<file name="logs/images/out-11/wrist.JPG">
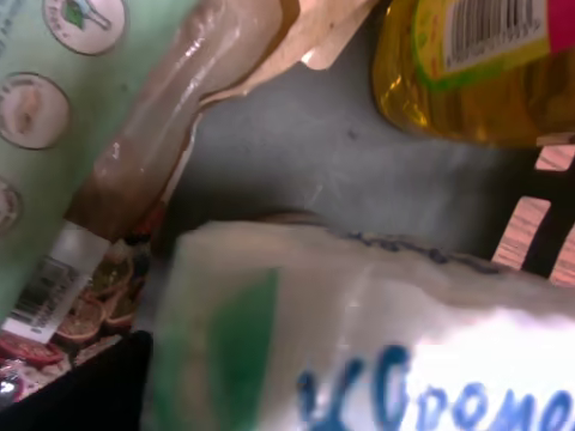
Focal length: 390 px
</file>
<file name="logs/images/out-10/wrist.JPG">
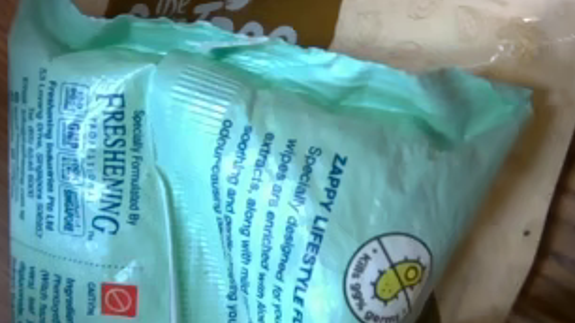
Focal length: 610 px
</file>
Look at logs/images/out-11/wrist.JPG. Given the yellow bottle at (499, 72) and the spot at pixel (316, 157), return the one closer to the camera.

yellow bottle at (499, 72)

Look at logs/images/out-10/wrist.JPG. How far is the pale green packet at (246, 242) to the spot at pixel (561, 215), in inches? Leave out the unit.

2.3

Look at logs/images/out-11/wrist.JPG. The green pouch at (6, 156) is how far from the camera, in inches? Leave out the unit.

2.8

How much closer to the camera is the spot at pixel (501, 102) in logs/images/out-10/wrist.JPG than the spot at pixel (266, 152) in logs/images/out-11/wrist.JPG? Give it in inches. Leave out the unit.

1.8

